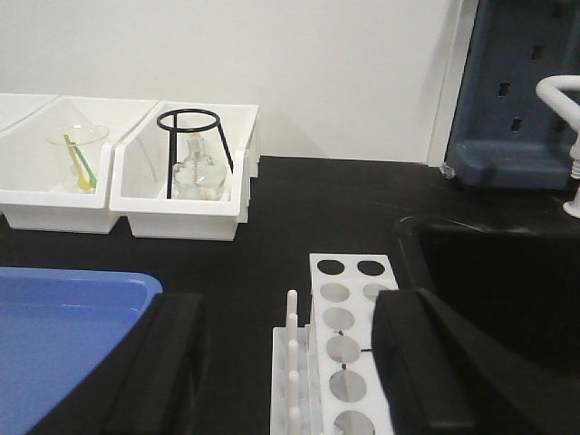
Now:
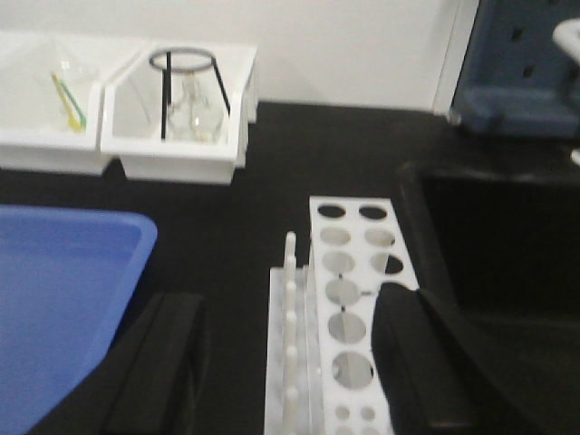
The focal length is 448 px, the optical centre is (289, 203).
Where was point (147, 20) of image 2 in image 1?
[154, 84]
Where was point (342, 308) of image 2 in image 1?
[343, 366]
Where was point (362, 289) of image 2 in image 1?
[362, 346]
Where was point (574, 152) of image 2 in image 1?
[566, 204]
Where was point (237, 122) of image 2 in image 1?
[240, 179]
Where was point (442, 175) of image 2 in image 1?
[439, 227]
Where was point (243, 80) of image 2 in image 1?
[245, 138]
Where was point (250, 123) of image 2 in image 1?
[252, 179]
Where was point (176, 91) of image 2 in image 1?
[181, 150]
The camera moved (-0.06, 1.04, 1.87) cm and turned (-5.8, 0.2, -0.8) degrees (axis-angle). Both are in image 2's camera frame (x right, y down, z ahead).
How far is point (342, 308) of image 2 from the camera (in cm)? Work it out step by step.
Same point in image 1: (343, 366)
Lens distortion: small
Corrected for the turn = (343, 366) rotated by (5.8, -0.2, 0.8) degrees = (338, 317)
Shift in y = 317 − 308 = 9 px, too small to triangulate
Estimated depth ≈ 28.4 cm
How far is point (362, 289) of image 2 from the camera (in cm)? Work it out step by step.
Same point in image 1: (362, 346)
Lens distortion: small
Corrected for the turn = (362, 346) rotated by (5.8, -0.2, 0.8) degrees = (357, 298)
Shift in y = 298 − 289 = 9 px, too small to triangulate
Estimated depth ≈ 29.6 cm
